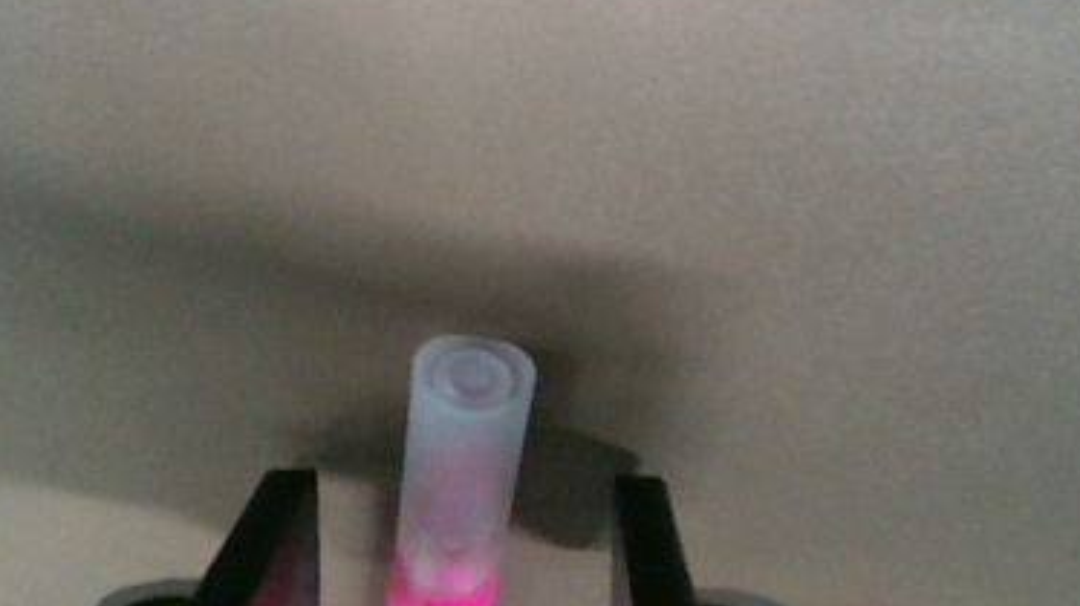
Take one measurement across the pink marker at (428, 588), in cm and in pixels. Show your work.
Actual size ≈ 1.4 cm
Edges: (391, 585), (495, 596)
Size in pixels = √((495 − 391)² + (596 − 585)²) = 105 px
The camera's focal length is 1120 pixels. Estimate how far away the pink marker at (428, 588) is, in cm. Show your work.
Distance = focal length × actual size / size in pixels = 1120 × 1.4 / 105 = 14.9 cm
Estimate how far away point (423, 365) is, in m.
0.140
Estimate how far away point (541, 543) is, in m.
0.166
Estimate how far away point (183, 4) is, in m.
0.123
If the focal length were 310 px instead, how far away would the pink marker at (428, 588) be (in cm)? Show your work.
Distance = focal length × actual size / size in pixels = 310 × 1.4 / 105 = 4.1 cm
